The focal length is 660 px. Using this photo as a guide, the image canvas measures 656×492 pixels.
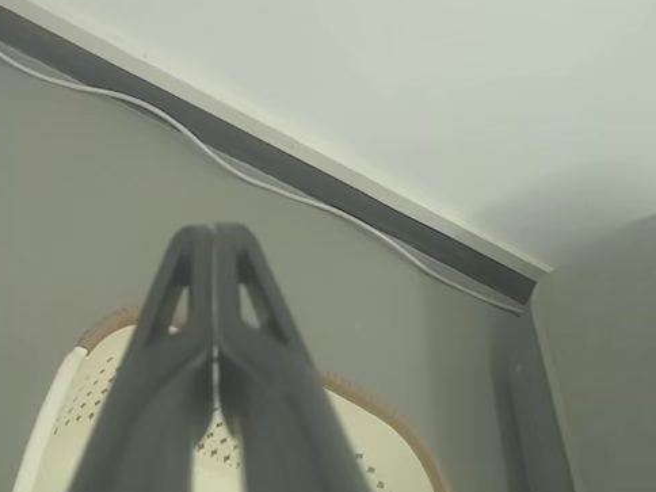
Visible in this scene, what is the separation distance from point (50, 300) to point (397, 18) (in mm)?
471

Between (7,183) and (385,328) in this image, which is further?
(385,328)

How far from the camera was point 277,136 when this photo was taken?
847 mm

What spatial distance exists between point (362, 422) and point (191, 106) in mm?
467

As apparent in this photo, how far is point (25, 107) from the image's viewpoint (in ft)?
2.355

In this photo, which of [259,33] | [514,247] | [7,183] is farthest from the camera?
[514,247]

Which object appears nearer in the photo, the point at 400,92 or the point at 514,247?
the point at 400,92

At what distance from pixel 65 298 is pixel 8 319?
0.060m

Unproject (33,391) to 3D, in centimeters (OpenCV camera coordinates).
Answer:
(-24.9, 12.4, 54.3)

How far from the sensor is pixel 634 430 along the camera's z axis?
0.644 meters

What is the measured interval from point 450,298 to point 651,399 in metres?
0.342

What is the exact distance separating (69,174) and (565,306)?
56.9cm

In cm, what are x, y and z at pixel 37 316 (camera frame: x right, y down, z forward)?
(-26.7, 6.6, 58.7)

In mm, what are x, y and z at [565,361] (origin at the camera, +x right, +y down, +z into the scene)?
(247, 119, 747)

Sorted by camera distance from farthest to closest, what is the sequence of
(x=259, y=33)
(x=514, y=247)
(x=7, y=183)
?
(x=514, y=247) → (x=259, y=33) → (x=7, y=183)

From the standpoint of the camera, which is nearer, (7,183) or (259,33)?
(7,183)

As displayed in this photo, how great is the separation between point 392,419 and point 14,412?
0.306m

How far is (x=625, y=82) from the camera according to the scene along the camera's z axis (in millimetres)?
778

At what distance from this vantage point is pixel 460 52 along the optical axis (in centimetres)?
75.8

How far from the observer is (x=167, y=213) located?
0.750 m

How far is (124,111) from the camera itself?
2.637ft

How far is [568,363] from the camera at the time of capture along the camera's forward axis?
0.742m

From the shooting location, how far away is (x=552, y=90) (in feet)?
2.593
